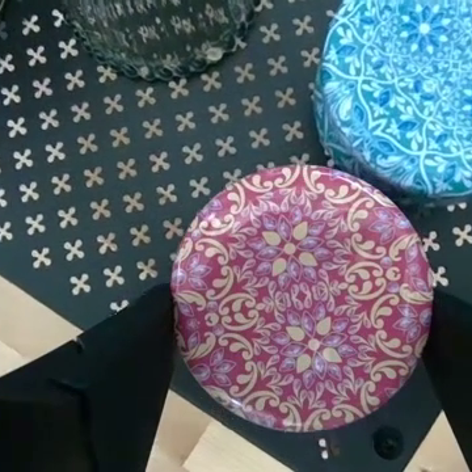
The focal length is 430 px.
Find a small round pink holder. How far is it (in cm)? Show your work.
Position in the image: (303, 282)
Edge pixels: (292, 167), (313, 430)
Size in pixels = √((313 − 292)² + (430 − 167)²) = 264 px
Real size ≈ 6.1 cm
Distance = focal length × real size / size in pixels = 430 × 6.1 / 264 = 9.9 cm
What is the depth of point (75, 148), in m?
0.14
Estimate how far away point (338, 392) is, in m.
0.10
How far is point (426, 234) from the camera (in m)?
0.14
